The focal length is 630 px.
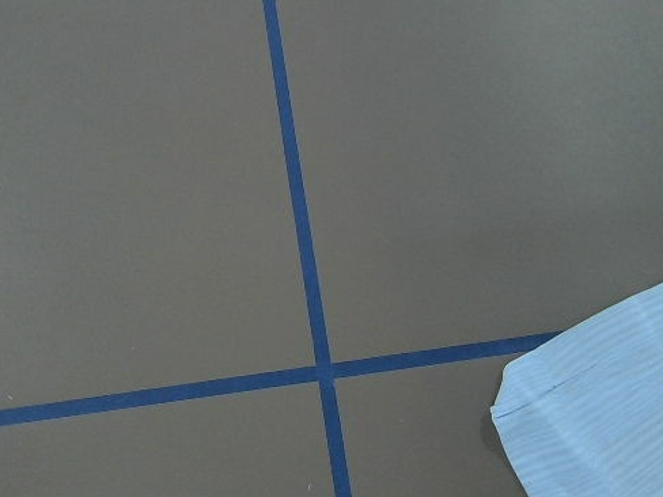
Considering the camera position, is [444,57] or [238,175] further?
[444,57]

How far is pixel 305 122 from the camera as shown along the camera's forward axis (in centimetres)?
46.6

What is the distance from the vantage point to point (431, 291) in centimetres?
43.4

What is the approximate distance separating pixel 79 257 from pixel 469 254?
10.60 inches

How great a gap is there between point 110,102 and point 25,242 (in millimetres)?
120

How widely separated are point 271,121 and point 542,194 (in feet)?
0.666

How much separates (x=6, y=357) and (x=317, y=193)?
0.236m

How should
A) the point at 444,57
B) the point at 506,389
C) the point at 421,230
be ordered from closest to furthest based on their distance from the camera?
1. the point at 506,389
2. the point at 421,230
3. the point at 444,57

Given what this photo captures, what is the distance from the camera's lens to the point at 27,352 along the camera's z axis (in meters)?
0.406

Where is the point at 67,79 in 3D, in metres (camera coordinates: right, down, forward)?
(-0.199, -0.128, 0.466)

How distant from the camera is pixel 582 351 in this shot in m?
0.427

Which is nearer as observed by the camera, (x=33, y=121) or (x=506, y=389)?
(x=506, y=389)

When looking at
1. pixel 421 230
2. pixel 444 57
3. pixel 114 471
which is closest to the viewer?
pixel 114 471

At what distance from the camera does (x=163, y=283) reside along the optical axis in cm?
42.5

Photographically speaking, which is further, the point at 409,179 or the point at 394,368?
the point at 409,179

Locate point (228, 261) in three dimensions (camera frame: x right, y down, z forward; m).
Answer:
(-0.071, 0.009, 0.432)

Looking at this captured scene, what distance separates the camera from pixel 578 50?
49.7cm

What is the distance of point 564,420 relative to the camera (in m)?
0.412

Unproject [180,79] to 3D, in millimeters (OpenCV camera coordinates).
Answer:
(-114, -128, 471)

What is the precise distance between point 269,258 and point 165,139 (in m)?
0.120

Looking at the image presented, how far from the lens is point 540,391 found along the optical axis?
417 mm

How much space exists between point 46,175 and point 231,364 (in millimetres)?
191

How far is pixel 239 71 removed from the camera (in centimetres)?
47.6
